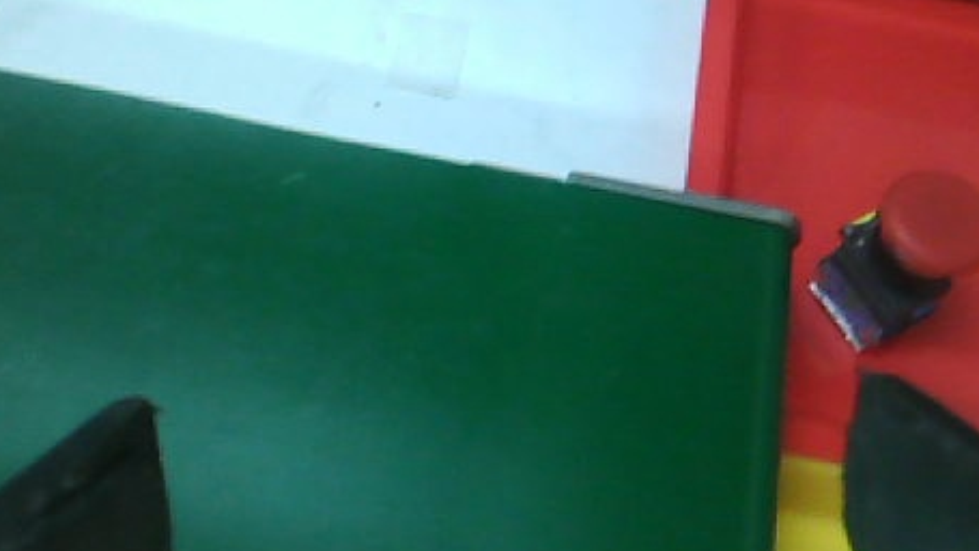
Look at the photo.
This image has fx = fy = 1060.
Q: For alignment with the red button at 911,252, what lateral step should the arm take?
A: To be in line with the red button at 911,252, the fingertips should slide 12.8 cm right.
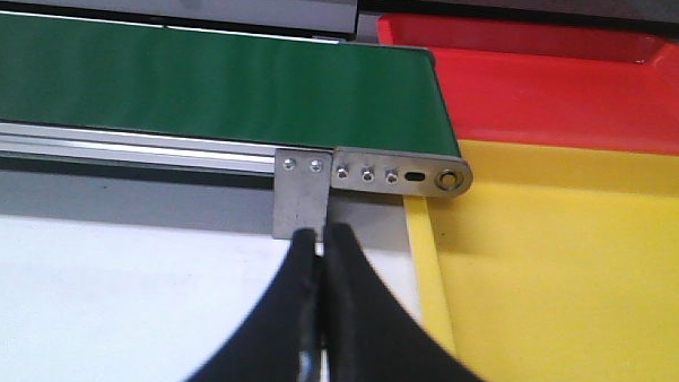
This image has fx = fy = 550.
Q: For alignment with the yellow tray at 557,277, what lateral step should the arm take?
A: To be in line with the yellow tray at 557,277, the fingertips should slide 14.0 cm right.
